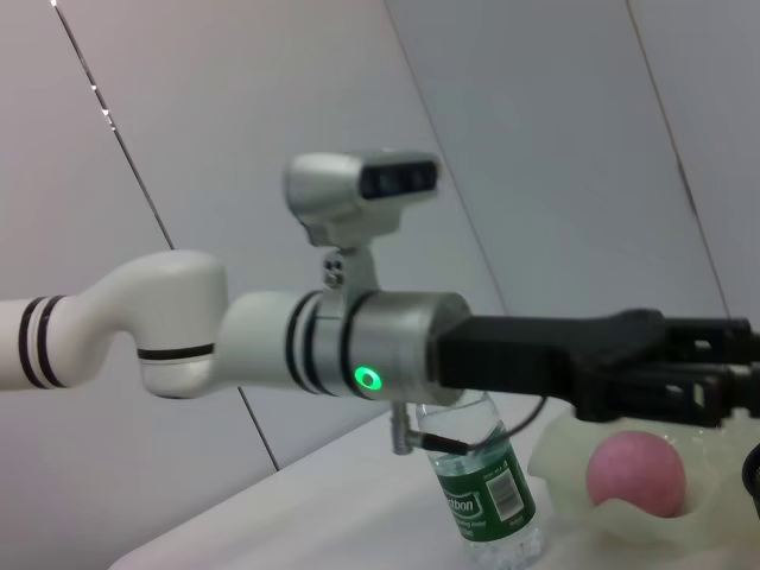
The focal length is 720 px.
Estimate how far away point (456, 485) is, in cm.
50.5
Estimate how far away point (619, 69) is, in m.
0.627
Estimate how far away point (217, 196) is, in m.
0.875
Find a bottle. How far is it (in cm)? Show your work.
Position in the image: (483, 486)
Edges: (445, 497), (519, 468)
Span in the image = √((519 - 445)² + (497 - 468)²) = 79 px
True span ≈ 5.7 cm
Depth = focal length · true span / span in the image = 720 · 5.7 / 79 = 51.9 cm
